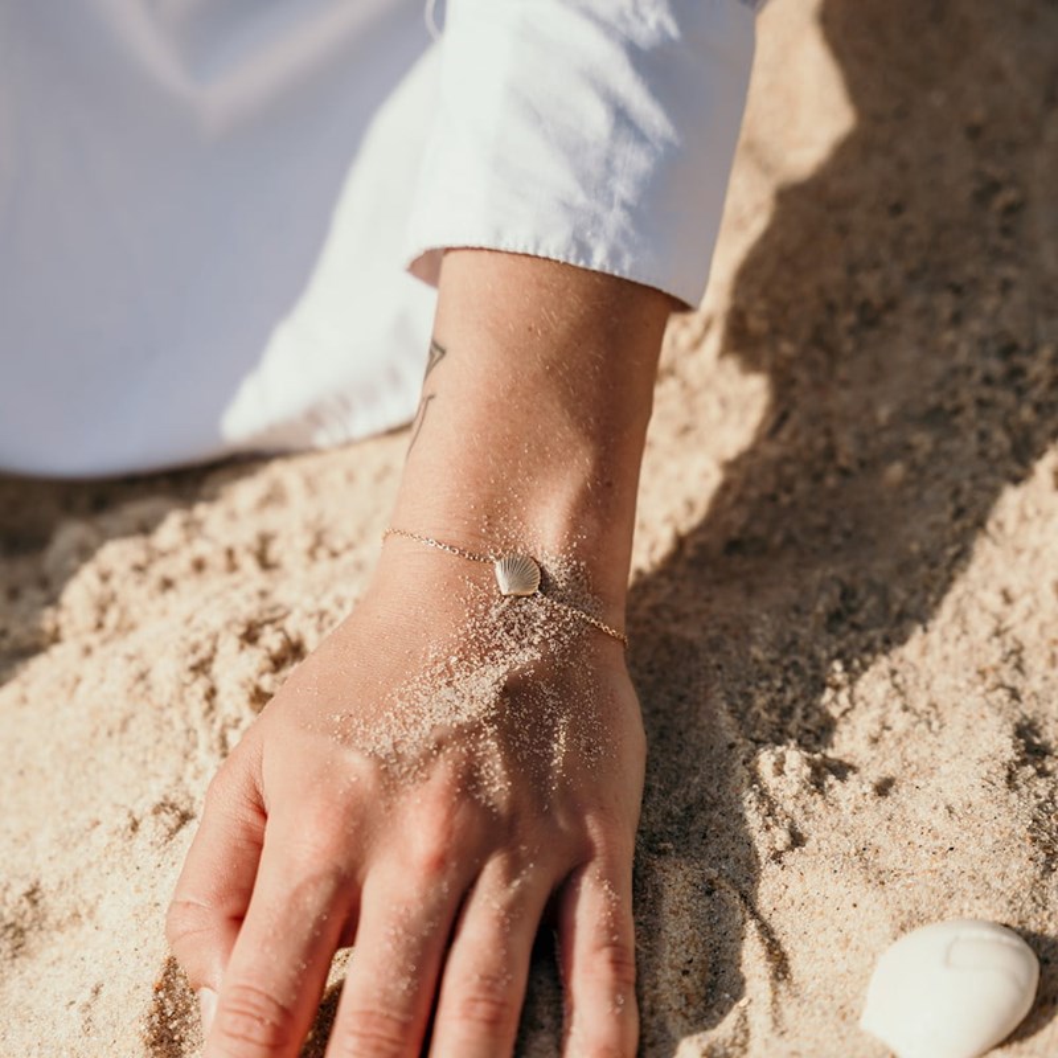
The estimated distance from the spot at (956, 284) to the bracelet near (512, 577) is 19.2 centimeters.
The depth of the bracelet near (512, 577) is 39.0 centimeters.
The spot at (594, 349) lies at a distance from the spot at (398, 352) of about 10.8 centimeters.
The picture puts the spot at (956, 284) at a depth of 50.4 centimeters.
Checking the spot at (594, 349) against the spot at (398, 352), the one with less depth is the spot at (594, 349).
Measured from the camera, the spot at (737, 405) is 49.8 centimeters away.
